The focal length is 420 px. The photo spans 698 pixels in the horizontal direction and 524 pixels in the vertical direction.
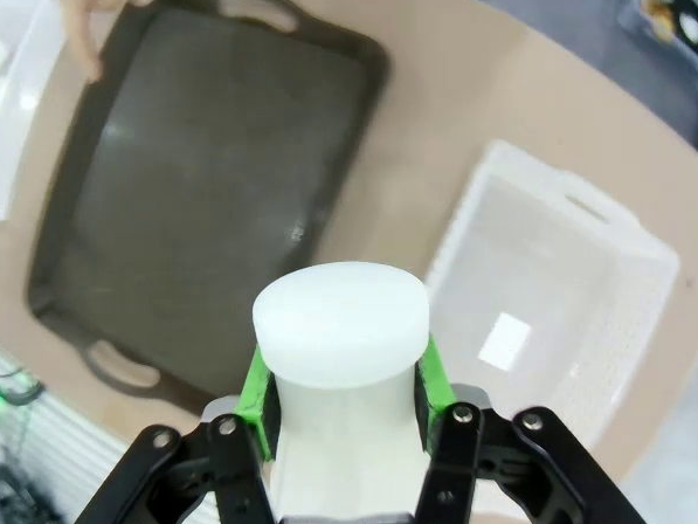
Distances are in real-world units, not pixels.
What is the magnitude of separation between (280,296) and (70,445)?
70.4 cm

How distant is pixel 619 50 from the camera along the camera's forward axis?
42.70 inches

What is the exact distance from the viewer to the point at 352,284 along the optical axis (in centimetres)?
13.0

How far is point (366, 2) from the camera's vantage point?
35.7 cm

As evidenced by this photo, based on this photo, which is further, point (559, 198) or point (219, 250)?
point (219, 250)

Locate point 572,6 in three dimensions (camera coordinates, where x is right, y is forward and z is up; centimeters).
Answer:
(72.9, 106.9, 83.2)

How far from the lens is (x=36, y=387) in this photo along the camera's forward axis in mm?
556

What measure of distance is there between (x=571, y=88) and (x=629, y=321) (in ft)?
0.776

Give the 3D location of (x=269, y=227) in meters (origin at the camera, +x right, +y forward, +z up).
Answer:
(-0.072, 0.382, 0.032)

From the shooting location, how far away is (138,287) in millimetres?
392

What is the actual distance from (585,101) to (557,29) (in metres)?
1.004

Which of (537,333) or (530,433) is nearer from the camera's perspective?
(530,433)

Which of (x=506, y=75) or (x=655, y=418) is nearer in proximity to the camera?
(x=506, y=75)

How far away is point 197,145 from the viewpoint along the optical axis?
1.225 feet

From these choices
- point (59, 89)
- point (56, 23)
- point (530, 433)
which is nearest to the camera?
point (530, 433)

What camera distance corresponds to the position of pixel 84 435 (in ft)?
1.864

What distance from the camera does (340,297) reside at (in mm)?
125

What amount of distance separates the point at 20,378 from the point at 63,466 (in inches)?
6.97

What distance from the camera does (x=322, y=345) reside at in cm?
11.4

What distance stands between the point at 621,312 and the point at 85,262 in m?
0.552

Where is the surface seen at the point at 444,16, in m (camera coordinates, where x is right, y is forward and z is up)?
(0.094, 0.358, 0.238)

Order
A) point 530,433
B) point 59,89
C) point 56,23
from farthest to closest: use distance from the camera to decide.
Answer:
point 59,89
point 56,23
point 530,433

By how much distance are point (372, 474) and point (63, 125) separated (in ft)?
1.511
